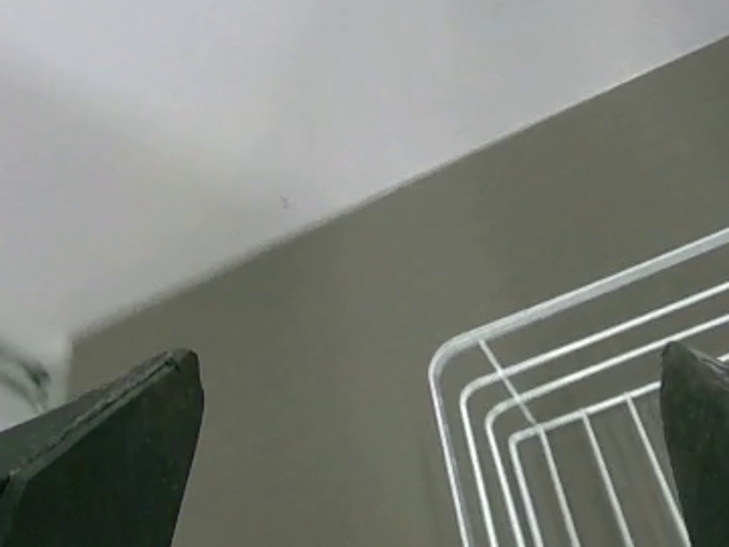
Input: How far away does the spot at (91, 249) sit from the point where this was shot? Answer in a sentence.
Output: It's 763 millimetres away.
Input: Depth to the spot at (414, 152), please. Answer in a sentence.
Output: That's 725 millimetres.
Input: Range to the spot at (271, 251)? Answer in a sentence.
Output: I'd say 761 millimetres.
